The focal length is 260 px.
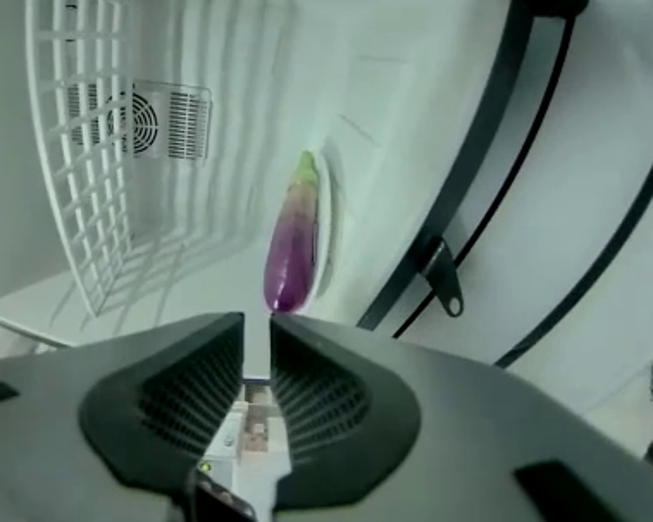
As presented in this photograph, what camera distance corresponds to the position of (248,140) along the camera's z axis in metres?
0.340

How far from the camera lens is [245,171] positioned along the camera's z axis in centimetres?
37.4

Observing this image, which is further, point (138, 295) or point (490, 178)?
point (138, 295)

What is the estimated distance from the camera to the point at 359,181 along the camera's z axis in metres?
0.247

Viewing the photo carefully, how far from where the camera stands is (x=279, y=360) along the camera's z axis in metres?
0.111

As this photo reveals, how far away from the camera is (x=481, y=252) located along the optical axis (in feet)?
0.659

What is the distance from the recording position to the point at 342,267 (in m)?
0.278

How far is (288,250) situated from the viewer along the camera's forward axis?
0.293 m

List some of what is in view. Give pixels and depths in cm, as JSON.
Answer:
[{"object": "purple eggplant", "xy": [293, 242], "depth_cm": 29.4}]

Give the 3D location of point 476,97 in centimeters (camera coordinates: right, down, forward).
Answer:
(9.3, -8.8, 12.8)

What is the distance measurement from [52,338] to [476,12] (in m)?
0.509

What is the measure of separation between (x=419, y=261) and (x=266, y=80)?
0.292 metres

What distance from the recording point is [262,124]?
0.329 metres

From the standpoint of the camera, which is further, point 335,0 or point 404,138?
point 335,0

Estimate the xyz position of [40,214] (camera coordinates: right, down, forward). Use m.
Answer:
(-0.424, -0.042, 0.242)

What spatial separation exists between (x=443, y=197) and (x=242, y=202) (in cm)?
32.8

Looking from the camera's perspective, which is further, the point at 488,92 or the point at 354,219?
the point at 354,219

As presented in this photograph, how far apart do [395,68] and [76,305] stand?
46.5cm
